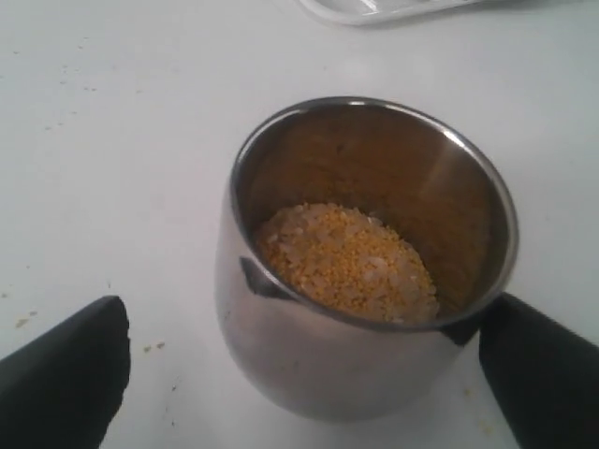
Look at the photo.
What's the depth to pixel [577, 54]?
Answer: 29.6 cm.
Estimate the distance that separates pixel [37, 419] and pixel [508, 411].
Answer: 9.8 cm.
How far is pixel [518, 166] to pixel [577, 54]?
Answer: 12.5 cm.
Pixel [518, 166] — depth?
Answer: 22.7 cm.
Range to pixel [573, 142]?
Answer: 24.2 cm.
